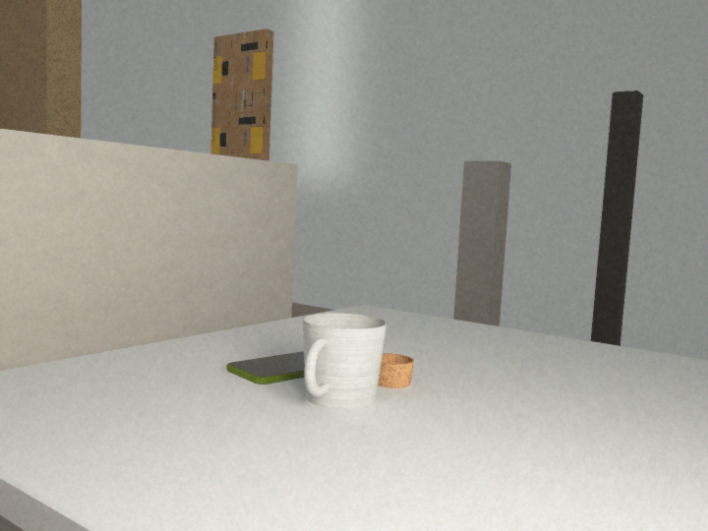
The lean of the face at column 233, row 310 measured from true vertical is 0°.
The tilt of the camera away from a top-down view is 84°.
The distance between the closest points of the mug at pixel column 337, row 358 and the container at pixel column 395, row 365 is 0.02m.
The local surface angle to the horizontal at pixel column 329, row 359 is 85°.
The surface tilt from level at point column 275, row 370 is 1°.
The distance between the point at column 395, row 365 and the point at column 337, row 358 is 0.10m.
